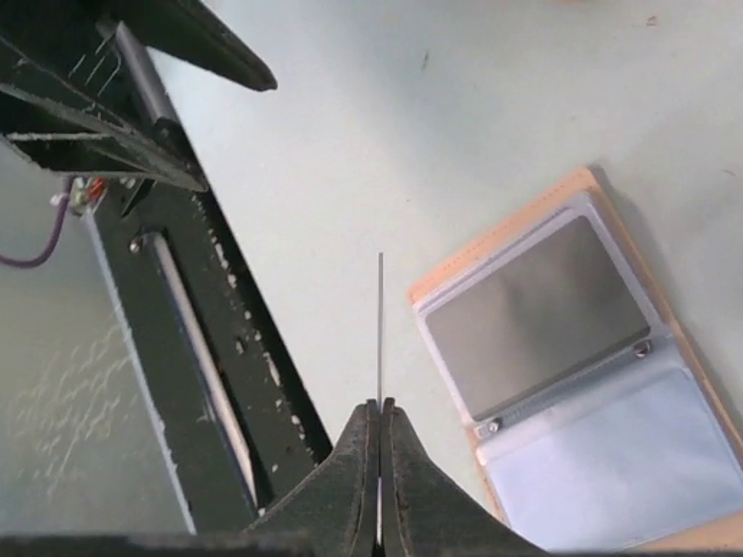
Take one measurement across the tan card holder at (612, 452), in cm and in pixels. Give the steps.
Actual span ≈ 10.0 cm
Edge pixels: (480, 466), (691, 347)
Span in pixels = √((691 - 480)² + (466 - 347)²) = 242 px
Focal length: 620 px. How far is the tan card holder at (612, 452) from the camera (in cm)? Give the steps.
Distance from the camera = focal length × actual span / span in pixels = 620 × 10.0 / 242 = 25.6 cm
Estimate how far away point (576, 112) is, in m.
0.269
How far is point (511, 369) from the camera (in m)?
0.263
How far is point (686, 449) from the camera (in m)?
0.221
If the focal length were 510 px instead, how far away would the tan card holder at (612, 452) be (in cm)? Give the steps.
Distance from the camera = focal length × actual span / span in pixels = 510 × 10.0 / 242 = 21.1 cm
